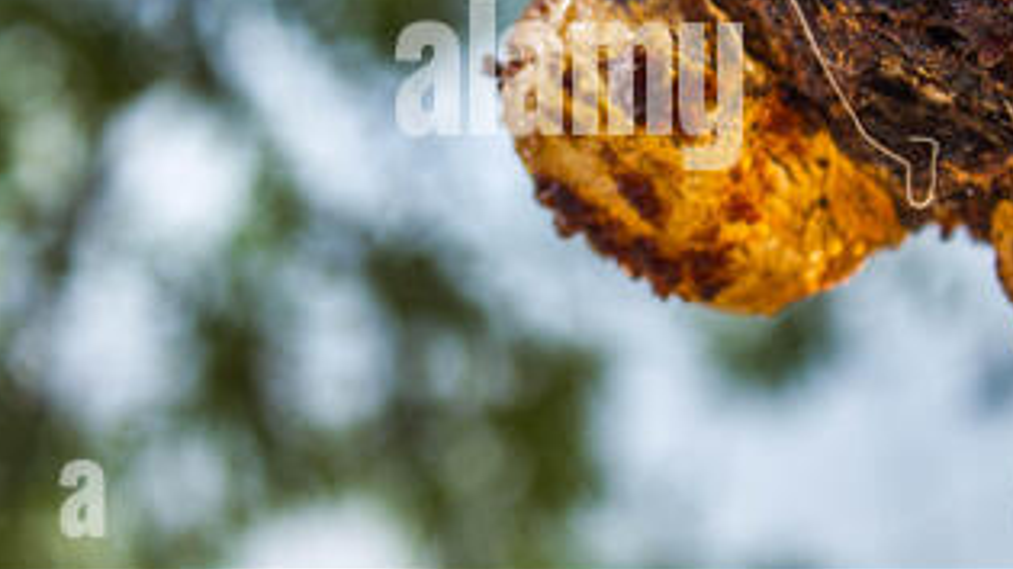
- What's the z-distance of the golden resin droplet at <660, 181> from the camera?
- 14.7cm
